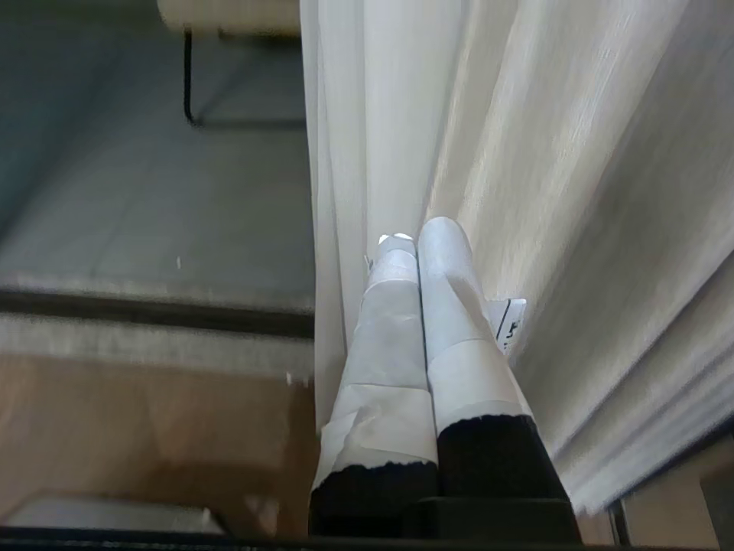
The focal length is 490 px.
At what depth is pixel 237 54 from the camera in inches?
72.02

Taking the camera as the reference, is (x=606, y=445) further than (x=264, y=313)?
No

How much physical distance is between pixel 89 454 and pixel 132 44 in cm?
158.5

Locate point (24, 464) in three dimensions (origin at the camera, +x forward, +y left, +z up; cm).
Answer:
(94.5, 66.2, -36.5)

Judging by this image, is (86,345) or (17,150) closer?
(86,345)

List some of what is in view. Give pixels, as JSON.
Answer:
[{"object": "curtains", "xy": [573, 153]}]

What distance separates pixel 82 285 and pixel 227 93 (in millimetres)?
841

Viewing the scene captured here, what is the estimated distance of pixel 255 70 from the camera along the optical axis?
178.9 cm

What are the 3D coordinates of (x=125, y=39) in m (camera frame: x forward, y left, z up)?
(1.896, 0.936, 0.912)

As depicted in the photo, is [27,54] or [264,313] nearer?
[264,313]

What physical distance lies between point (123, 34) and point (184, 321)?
4.616 feet

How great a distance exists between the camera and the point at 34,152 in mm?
1517

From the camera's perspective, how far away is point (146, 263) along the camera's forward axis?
1.275 m

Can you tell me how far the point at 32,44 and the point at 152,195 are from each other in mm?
1017

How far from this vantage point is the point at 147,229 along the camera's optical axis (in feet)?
4.399

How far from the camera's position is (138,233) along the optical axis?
1337 mm

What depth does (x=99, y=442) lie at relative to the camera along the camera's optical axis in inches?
38.38

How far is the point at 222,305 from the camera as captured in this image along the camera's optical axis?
3.924 ft
